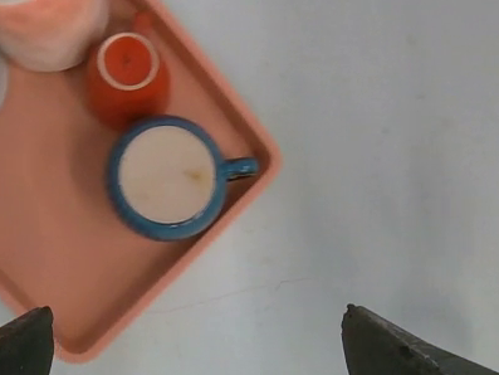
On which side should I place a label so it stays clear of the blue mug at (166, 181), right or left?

right

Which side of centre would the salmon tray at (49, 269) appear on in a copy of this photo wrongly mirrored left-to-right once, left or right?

right

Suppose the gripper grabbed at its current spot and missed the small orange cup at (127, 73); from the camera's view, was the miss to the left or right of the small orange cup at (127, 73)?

right

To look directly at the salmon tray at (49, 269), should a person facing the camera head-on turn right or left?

right

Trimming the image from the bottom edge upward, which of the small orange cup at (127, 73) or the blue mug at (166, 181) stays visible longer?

the small orange cup

